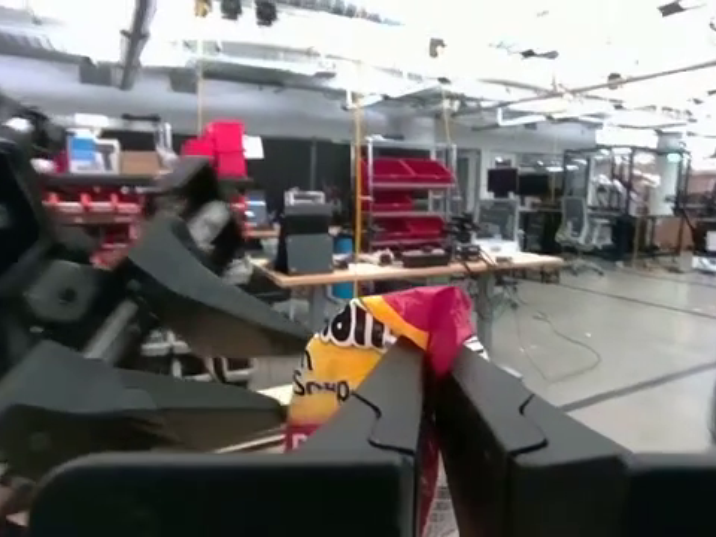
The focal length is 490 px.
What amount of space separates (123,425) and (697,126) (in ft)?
21.870

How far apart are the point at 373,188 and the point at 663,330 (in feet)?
9.018

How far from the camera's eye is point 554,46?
4.635 metres

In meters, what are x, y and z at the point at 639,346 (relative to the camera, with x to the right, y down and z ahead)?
(2.097, 0.583, 3.483)

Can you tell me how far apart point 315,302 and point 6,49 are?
3753 mm

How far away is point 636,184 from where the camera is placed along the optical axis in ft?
17.725

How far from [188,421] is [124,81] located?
524.0 cm

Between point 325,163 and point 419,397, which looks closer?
point 419,397

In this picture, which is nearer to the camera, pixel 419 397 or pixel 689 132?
pixel 419 397

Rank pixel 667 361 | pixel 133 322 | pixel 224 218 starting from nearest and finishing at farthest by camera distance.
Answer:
pixel 133 322
pixel 224 218
pixel 667 361

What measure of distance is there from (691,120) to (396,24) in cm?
364.4

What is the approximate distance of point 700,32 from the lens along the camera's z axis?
4.195m

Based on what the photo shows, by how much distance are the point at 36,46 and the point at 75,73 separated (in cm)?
33.1

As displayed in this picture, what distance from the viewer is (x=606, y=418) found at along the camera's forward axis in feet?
8.064

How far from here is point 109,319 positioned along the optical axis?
0.185 metres

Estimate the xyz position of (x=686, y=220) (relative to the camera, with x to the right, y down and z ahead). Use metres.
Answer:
(3.765, -0.556, 5.316)

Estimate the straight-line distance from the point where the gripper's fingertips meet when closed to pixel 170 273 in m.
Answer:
0.110

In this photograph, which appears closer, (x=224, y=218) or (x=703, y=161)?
(x=224, y=218)

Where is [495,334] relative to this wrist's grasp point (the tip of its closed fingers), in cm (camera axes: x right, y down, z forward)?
(108.2, 50.7, 366.8)

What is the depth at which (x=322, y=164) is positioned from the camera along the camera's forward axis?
4977mm

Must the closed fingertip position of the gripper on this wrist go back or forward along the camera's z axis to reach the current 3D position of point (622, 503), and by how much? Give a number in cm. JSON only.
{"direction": "back", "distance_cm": 7.4}

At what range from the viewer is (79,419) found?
0.468 feet

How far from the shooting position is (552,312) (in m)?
4.377

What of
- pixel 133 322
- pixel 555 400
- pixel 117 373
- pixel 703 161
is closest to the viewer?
pixel 117 373

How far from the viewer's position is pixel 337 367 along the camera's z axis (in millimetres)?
109

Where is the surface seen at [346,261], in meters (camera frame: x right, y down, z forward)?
(-0.056, -0.036, 2.592)

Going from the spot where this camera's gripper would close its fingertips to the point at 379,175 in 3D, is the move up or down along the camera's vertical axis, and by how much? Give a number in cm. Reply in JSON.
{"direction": "up", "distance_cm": 89.5}
